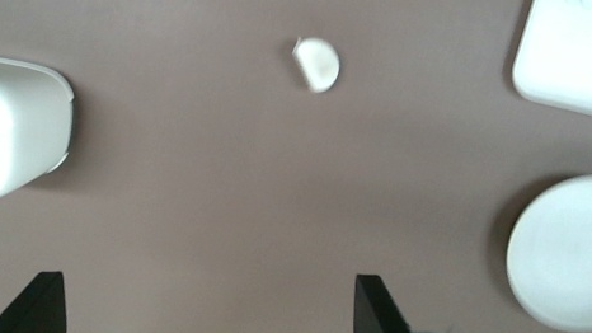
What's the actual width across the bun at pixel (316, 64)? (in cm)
4.9 cm.
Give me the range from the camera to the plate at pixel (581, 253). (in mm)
632 mm.
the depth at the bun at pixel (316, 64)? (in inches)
23.5 in.
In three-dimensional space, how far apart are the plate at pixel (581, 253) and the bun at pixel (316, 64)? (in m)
0.425 m.
